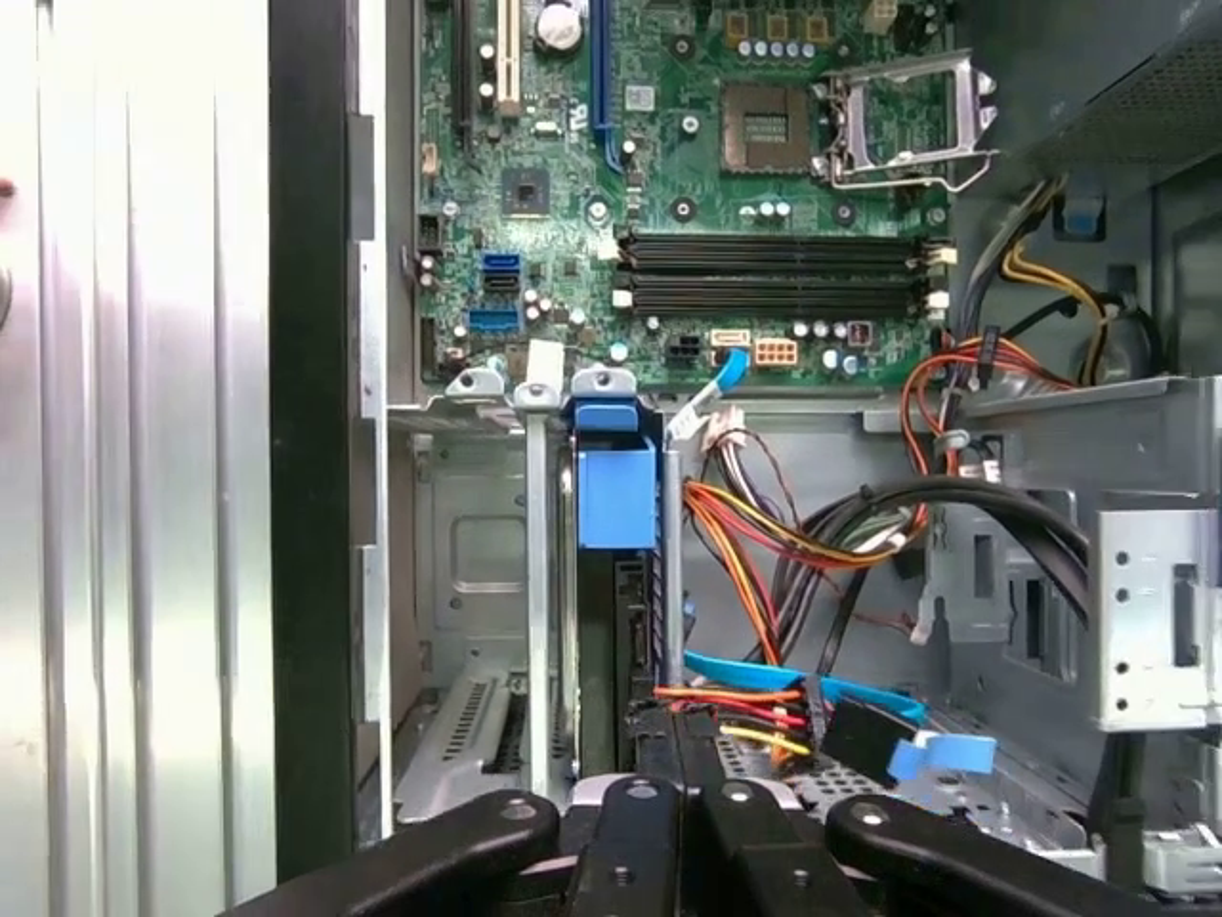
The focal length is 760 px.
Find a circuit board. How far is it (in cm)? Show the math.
Position in the image: (663, 138)
Endpoints: (421, 195), (944, 195)
Size in pixels = 944 - 421 = 523 px
Real size: about 24.1 cm
Distance from the camera = focal length * real size / size in pixels = 760 * 24.1 / 523 = 35.0 cm
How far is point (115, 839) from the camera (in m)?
0.349
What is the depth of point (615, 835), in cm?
10.5
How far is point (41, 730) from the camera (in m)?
0.346
